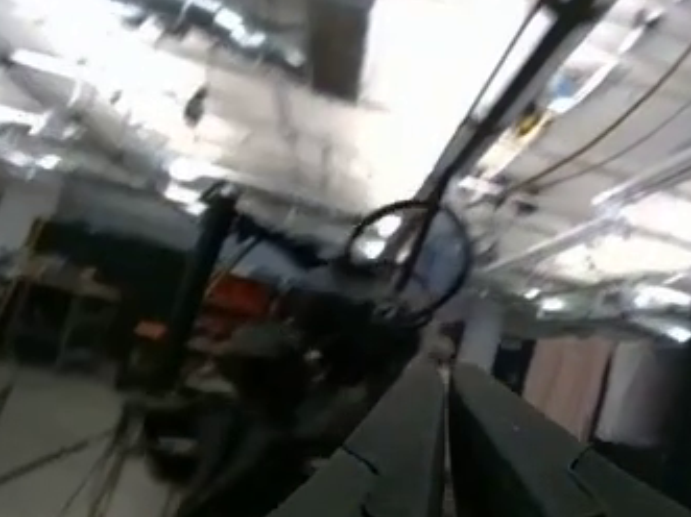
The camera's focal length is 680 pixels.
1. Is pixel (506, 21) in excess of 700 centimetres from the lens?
no
